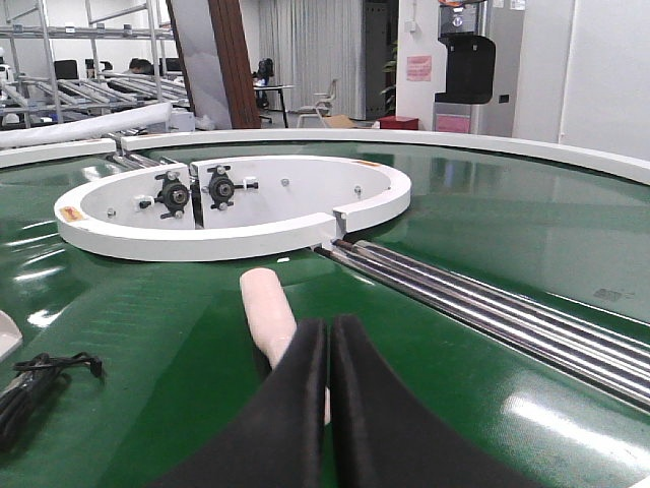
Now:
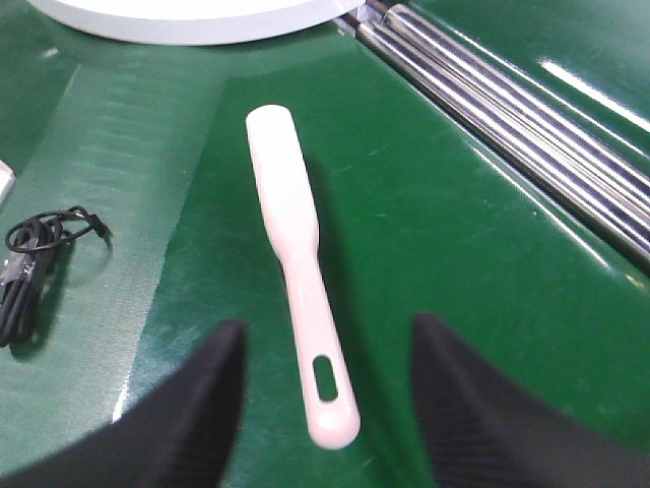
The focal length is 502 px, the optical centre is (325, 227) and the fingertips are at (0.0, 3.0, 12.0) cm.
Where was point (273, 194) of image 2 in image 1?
[258, 311]
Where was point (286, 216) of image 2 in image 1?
[269, 321]
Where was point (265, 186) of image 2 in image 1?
[252, 310]
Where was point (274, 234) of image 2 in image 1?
[257, 334]
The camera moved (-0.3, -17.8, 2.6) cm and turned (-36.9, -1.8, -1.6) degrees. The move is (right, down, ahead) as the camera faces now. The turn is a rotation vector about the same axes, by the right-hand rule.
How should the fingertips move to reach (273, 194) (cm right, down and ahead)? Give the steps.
Match in image 1: (258, 311)
Lens distortion: small
With the camera's turn undone = (258, 311) rotated by (36.9, 1.8, 1.6) degrees = (270, -35)
Shift in y = -35 − 194 = -229 px
Pixels from centre = -35 − 227 = -262 px
Depth = (focal length × move down − pixels from centre × move ahead) ÷ shift = (502 × (-17.8) − (-262) × 2.6) ÷ (-229) = (-8935.6 − (-681.2)) ÷ (-229) = -8254.4 ÷ (-229) = 36.0 cm
Right of the camera = (x − centre x) × depth ÷ focal length = (273 − 325) × 36.0 ÷ 502 = -3.7 cm
Down from the camera = (y − centre y) × depth ÷ focal length = (194 − 227) × 36.0 ÷ 502 = -2.4 cm
Offset = (right, down, depth) − fingertips = (-3.7, -2.4, 36.0) − (0.0, 3.0, 12.0) = (-3.7, -5.4, 24.0) cm
Between the fingers? no
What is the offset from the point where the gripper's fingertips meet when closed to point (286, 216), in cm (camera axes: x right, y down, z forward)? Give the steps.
Match in image 1: (269, 321)
Lens distortion: small
With the camera's turn undone = (269, 321) rotated by (36.9, 1.8, 1.6) degrees = (283, -22)
Shift in y = -22 − 216 = -238 px
Pixels from centre = -22 − 227 = -249 px
Depth = (focal length × move down − pixels from centre × move ahead) ÷ shift = (502 × (-17.8) − (-249) × 2.6) ÷ (-238) = (-8935.6 − (-647.4)) ÷ (-238) = -8288.2 ÷ (-238) = 34.8 cm
Right of the camera = (x − centre x) × depth ÷ focal length = (286 − 325) × 34.8 ÷ 502 = -2.7 cm
Down from the camera = (y − centre y) × depth ÷ focal length = (216 − 227) × 34.8 ÷ 502 = -0.8 cm
Offset = (right, down, depth) − fingertips = (-2.7, -0.8, 34.8) − (0.0, 3.0, 12.0) = (-2.7, -3.8, 22.8) cm
Between the fingers? no
